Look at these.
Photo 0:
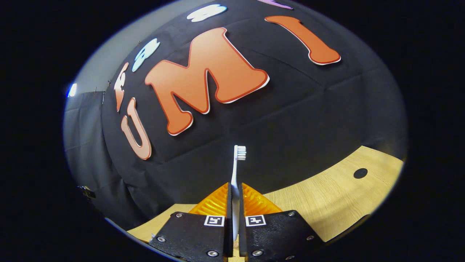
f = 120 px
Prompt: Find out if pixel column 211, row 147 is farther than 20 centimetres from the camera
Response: Yep

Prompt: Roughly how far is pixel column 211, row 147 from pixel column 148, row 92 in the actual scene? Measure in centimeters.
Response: Approximately 31.4 centimetres

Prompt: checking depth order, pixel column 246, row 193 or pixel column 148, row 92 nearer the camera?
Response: Pixel column 246, row 193

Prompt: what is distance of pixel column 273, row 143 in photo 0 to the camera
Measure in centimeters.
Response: Approximately 29.5 centimetres

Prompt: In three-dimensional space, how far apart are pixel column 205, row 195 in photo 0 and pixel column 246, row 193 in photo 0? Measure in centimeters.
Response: Approximately 40.3 centimetres

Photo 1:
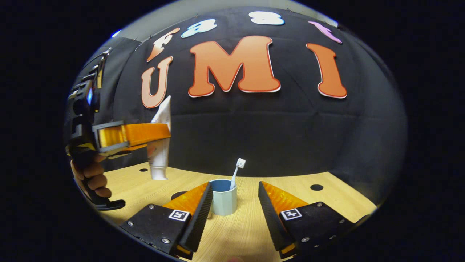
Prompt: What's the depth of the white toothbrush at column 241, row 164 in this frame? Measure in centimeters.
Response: Approximately 21.5 centimetres

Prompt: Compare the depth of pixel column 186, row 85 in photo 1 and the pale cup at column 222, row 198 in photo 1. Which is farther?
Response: Pixel column 186, row 85 in photo 1

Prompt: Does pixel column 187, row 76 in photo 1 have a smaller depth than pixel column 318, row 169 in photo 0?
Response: Nope

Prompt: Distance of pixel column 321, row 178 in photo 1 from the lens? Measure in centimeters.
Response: Approximately 35.4 centimetres

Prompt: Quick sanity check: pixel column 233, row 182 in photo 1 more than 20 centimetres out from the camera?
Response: Yep

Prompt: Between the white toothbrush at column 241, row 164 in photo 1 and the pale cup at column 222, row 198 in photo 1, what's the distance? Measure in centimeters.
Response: Approximately 9.5 centimetres

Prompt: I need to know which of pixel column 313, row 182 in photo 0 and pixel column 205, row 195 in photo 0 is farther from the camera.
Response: Pixel column 205, row 195 in photo 0

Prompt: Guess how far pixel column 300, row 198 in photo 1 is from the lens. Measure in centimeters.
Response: Approximately 26.7 centimetres

